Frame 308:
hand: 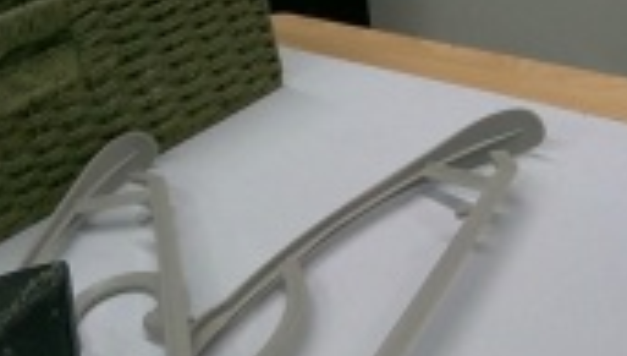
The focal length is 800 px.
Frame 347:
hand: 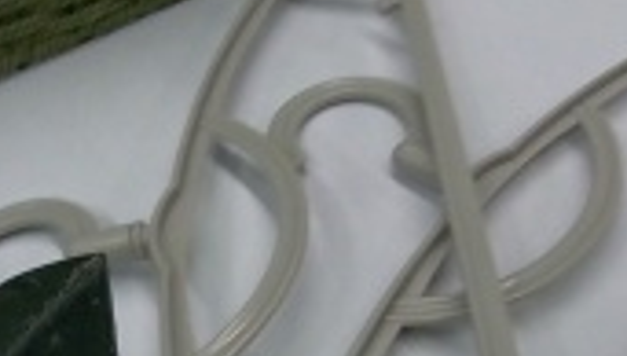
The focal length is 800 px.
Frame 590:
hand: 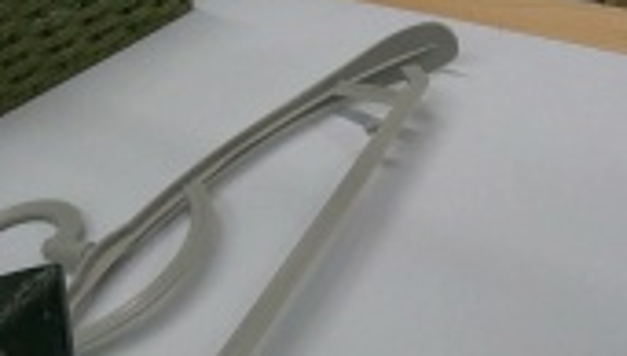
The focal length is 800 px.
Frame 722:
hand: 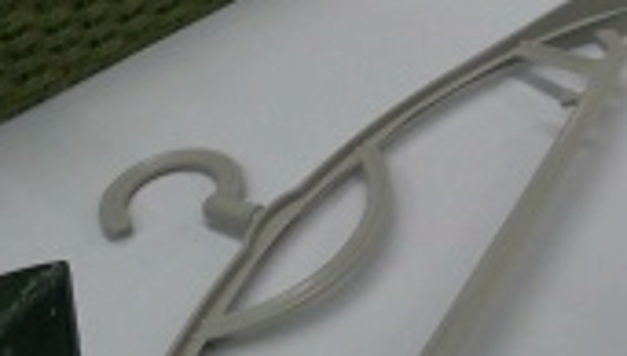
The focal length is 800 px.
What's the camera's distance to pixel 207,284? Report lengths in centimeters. 31.7
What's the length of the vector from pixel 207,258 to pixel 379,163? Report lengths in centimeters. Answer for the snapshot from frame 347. 7.3
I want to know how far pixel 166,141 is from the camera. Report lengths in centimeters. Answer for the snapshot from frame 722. 39.6
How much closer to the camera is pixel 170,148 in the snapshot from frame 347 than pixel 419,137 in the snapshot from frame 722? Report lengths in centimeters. 5.3
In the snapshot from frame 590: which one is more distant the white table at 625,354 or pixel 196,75 pixel 196,75
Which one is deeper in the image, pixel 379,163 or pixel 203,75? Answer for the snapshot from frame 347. pixel 203,75
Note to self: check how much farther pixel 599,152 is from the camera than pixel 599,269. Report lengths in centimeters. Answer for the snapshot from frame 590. 6.4
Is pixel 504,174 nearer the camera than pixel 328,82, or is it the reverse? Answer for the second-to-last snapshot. pixel 504,174
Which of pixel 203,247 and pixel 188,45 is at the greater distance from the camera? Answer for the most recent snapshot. pixel 188,45
